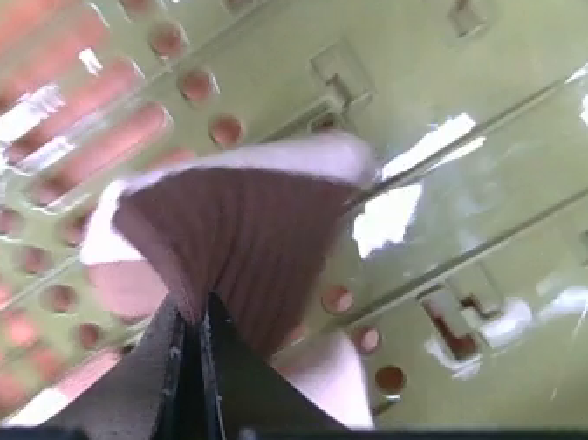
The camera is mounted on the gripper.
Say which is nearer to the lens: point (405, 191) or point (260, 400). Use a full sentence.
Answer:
Measured from the camera, the closer of point (405, 191) and point (260, 400) is point (260, 400).
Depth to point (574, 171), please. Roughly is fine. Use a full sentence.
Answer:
Relative to the camera, point (574, 171) sits at a depth of 209 mm.
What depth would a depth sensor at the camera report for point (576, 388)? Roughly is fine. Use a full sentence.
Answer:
From the viewpoint of this photo, point (576, 388) is 223 mm away.
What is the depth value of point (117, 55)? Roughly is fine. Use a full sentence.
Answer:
Looking through the camera, point (117, 55) is about 203 mm away.
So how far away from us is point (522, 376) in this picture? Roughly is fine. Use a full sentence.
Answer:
The camera sees point (522, 376) at a depth of 223 mm.
